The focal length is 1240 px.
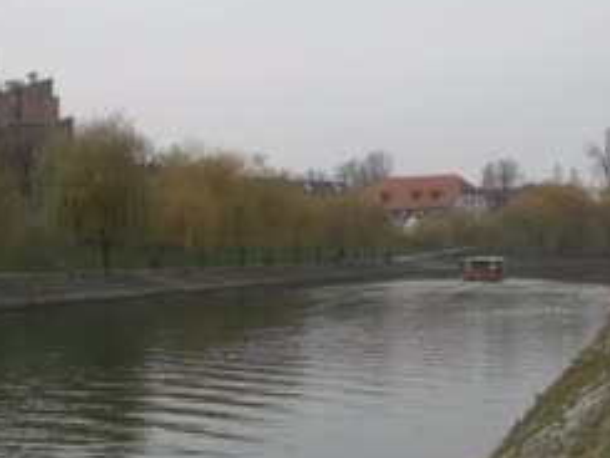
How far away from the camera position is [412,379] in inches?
929

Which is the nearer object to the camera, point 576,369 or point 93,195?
point 576,369

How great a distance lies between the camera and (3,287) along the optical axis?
1788 inches

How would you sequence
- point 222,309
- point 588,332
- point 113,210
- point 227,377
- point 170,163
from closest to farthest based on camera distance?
point 227,377, point 588,332, point 222,309, point 113,210, point 170,163

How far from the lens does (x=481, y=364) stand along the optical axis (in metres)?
26.7

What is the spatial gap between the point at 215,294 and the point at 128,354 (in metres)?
30.5

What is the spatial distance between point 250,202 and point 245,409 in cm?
5191

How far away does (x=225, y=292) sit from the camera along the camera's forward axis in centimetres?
6199

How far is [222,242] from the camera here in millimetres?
68756

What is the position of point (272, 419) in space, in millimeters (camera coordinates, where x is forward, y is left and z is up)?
(18398, 479, -2842)

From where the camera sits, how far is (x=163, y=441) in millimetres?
16546

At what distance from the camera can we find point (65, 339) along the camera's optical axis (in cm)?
3313

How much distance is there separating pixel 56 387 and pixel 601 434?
46.3 ft

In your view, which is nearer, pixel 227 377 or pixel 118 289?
pixel 227 377

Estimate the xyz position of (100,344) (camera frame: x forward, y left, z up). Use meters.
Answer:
(31.63, 5.16, -2.95)

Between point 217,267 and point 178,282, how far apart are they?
295 inches

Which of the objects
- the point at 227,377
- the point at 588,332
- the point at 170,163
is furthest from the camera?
the point at 170,163

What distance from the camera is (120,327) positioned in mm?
37847

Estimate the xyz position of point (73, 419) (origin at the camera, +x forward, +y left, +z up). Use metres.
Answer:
(18.70, 3.46, -2.86)

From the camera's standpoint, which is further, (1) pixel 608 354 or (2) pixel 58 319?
(2) pixel 58 319

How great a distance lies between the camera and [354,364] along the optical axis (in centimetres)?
2635

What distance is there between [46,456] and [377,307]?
3470 centimetres

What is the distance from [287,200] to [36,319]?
37.4 meters
